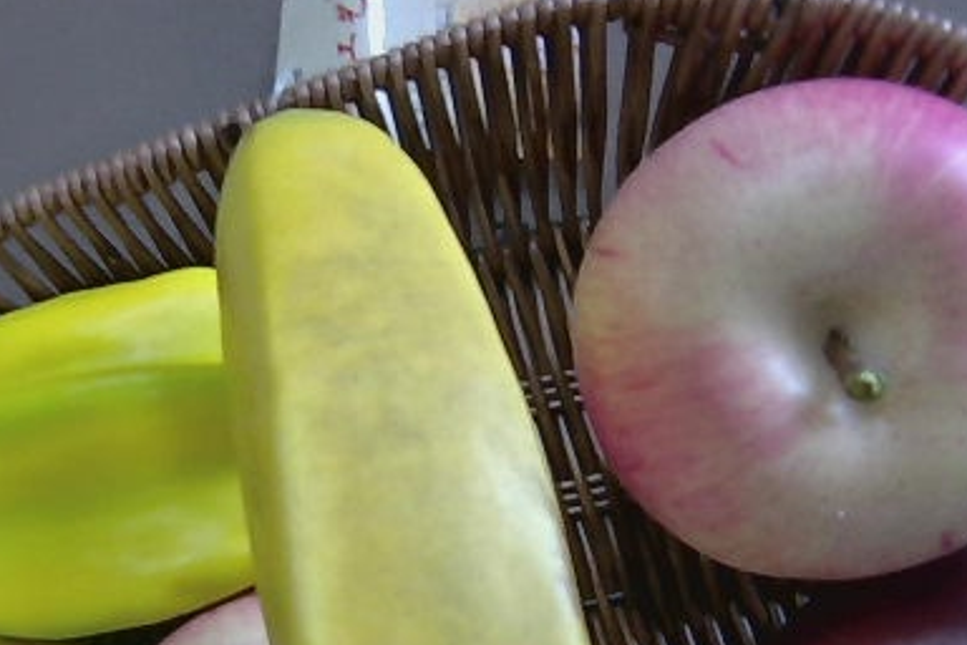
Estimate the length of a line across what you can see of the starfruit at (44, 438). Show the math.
True size ≈ 6.5 cm
Edges: (21, 312), (81, 633)
Size in pixels = √((81 - 21)² + (633 - 312)²) = 327 px
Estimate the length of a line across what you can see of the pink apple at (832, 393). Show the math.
True size ≈ 7.7 cm
Edges: (832, 81), (832, 578)
Size in pixels = 578 - 81 = 497 px
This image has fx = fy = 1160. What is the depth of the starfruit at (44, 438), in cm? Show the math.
Depth = focal length × true size / size in pixels = 1160 × 6.5 / 327 = 23.1 cm
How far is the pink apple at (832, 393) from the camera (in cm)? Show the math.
Depth = focal length × true size / size in pixels = 1160 × 7.7 / 497 = 18.0 cm
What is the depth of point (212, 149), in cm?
23.5
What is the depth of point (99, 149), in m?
0.288
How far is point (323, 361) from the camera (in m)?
0.118
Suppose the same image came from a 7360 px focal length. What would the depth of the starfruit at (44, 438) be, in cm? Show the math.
Depth = focal length × true size / size in pixels = 7360 × 6.5 / 327 = 146.3 cm
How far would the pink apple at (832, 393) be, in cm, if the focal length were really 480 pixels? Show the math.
Depth = focal length × true size / size in pixels = 480 × 7.7 / 497 = 7.4 cm
